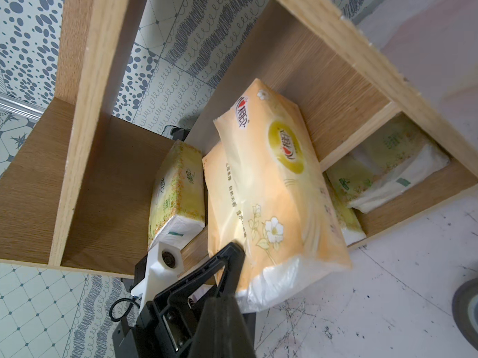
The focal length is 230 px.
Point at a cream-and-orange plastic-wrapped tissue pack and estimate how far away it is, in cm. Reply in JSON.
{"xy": [270, 185], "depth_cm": 15.4}
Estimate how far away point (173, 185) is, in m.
0.289
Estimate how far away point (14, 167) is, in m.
0.288
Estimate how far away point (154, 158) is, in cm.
42.2
